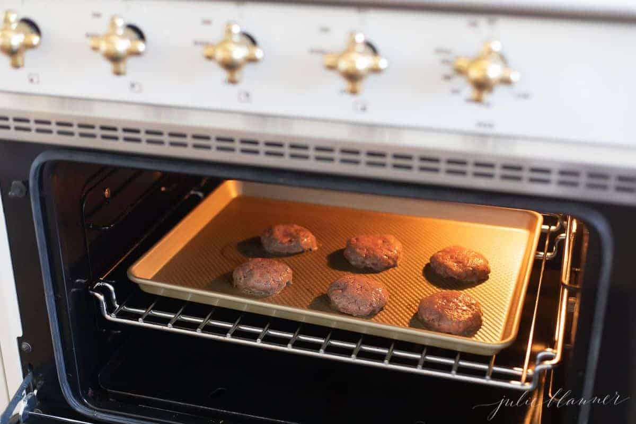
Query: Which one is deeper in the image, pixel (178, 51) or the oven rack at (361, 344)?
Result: oven rack at (361, 344)
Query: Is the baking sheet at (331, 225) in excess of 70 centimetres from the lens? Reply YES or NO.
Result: YES
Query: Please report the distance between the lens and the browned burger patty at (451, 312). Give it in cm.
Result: 124.3
